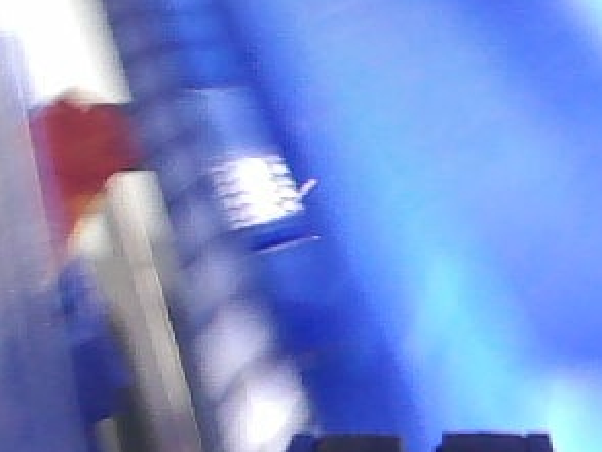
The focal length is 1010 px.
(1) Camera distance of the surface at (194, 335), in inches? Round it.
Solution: Around 17 in.
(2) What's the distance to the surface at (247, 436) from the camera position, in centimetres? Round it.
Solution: Around 39 cm.
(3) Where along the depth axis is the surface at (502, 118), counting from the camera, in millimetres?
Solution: Around 483 mm.
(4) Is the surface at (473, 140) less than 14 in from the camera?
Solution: No.
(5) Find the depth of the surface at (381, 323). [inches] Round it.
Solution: Around 11 in.
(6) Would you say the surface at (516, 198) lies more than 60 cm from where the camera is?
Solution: No.
